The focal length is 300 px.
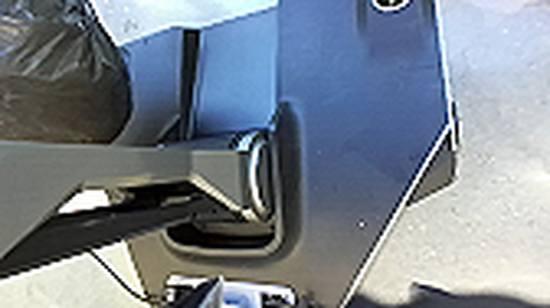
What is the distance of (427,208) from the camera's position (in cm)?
61.2

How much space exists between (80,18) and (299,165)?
31.3cm

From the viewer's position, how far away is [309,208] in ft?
1.388

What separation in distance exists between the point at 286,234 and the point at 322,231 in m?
0.051

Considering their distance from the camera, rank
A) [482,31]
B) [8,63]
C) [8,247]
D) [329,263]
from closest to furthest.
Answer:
[8,247], [8,63], [329,263], [482,31]

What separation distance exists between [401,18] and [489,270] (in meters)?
0.513

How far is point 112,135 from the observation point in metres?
0.398

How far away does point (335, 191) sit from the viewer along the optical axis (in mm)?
420

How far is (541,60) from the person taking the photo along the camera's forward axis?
0.518m

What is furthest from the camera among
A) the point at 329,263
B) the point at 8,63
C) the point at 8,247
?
the point at 329,263

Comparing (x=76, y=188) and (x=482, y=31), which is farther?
(x=482, y=31)

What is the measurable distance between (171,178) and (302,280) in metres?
0.250

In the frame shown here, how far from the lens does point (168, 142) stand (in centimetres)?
45.0

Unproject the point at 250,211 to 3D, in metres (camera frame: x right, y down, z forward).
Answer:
(-0.029, 0.070, 0.360)

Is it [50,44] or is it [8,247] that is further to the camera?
[50,44]

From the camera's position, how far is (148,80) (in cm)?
54.7

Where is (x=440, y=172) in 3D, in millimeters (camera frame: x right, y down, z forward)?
(236, 26, 418)

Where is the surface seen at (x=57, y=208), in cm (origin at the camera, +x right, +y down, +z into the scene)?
(-13.6, 3.4, 18.5)

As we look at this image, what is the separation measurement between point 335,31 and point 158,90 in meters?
0.324

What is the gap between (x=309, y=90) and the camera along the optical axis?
1.458 feet

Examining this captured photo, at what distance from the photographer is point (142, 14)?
0.894 m

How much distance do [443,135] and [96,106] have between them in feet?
1.422

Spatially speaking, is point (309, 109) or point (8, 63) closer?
point (8, 63)
